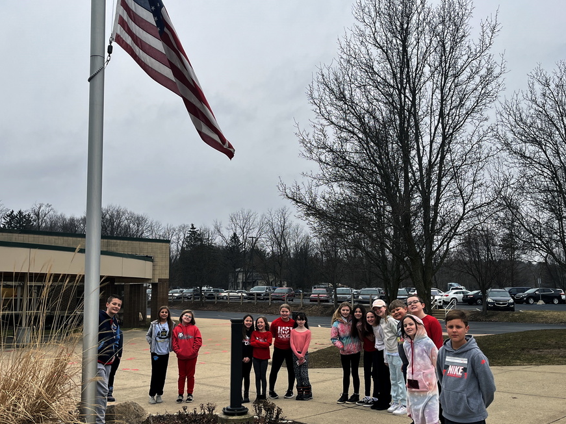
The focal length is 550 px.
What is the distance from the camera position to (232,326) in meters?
7.48

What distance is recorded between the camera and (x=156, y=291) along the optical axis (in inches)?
1160

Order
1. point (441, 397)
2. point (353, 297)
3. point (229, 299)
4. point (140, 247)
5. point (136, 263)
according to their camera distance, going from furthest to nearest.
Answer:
point (229, 299) → point (353, 297) → point (140, 247) → point (136, 263) → point (441, 397)

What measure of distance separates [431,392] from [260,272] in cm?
6986

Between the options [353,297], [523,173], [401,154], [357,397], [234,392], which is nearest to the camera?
[234,392]

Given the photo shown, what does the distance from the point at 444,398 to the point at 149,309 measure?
172ft

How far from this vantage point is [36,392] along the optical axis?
4.11 m

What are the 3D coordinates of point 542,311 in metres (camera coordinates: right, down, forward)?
(15.88, 6.09, 33.68)

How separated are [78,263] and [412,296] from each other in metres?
15.8

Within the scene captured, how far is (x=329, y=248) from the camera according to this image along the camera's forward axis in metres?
37.1

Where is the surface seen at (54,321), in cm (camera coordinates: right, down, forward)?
(-201, 97, 490)

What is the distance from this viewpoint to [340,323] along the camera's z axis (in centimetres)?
900

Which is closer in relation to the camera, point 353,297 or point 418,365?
point 418,365

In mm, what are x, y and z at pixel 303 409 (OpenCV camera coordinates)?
(306, 2903, 8122)

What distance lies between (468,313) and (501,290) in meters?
5.73

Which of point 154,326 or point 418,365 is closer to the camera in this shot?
point 418,365

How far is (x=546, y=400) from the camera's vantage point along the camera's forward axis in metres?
8.07

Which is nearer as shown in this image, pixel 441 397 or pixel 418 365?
pixel 441 397

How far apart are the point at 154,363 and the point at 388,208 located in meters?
7.86

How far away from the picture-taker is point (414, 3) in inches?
582

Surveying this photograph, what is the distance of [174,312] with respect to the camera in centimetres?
4637

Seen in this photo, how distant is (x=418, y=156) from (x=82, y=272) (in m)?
11.0

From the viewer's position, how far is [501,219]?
1710cm
